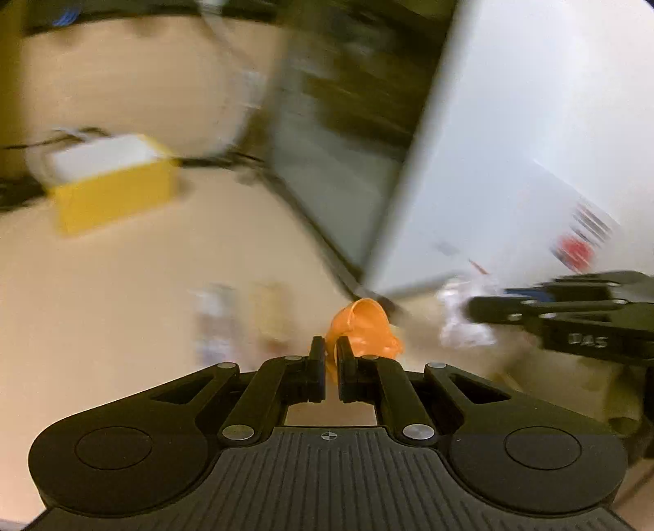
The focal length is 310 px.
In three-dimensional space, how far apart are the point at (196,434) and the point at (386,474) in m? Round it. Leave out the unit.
0.04
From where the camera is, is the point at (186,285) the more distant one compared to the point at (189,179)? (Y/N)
N
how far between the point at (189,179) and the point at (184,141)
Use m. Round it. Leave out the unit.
0.08
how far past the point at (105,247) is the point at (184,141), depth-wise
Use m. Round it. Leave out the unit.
0.19
